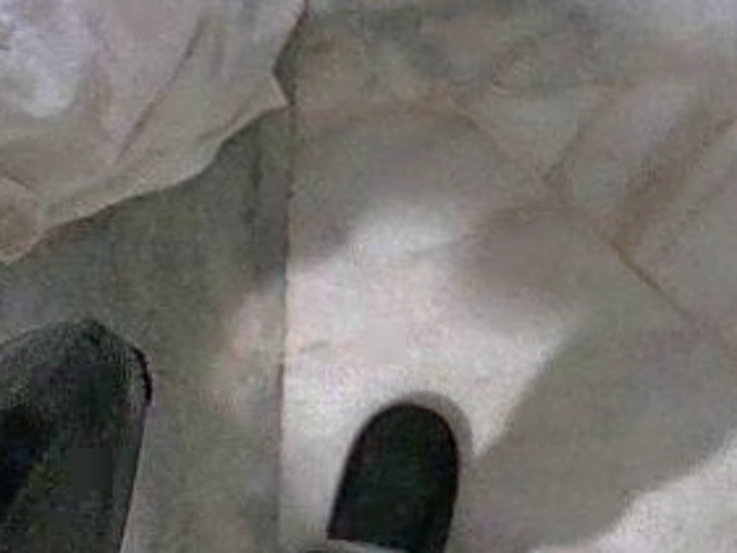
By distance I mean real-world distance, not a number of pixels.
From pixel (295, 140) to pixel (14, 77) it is 0.165 m.
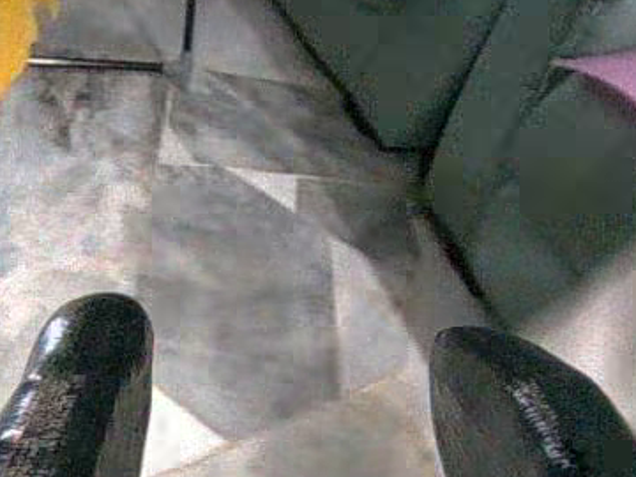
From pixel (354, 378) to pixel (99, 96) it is 0.645 m.
